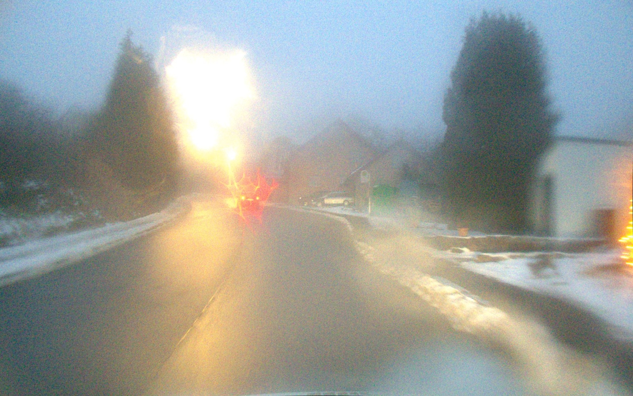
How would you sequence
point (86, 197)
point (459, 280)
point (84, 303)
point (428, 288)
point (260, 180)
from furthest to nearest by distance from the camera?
point (260, 180), point (86, 197), point (459, 280), point (428, 288), point (84, 303)

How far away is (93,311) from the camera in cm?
704

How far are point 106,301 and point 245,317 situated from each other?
2.24m

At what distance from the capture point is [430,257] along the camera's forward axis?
1337 cm

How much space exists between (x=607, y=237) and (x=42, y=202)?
17.3m

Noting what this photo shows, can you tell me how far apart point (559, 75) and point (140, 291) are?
19.6m

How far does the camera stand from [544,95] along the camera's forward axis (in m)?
21.4

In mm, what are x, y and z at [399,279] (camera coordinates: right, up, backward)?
(1493, -1545, -10222)

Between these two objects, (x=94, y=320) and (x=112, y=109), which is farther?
(x=112, y=109)

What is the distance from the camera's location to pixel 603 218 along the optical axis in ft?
48.6

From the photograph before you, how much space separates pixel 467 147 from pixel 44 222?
15825 mm

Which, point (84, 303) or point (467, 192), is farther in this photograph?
point (467, 192)

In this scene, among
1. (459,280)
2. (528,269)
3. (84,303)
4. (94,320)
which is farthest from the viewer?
(528,269)

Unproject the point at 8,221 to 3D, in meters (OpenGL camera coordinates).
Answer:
(-8.30, -0.68, -14.10)

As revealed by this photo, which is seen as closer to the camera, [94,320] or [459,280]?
[94,320]

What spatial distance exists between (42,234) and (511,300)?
507 inches

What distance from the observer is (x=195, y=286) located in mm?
9132

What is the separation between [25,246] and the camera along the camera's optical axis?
45.3 ft

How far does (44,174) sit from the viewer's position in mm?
18698

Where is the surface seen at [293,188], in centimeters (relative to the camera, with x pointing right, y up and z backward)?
(-314, 66, -5929)

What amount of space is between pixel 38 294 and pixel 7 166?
842 cm

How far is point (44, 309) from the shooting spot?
7083 millimetres

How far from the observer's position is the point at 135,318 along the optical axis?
6684 mm
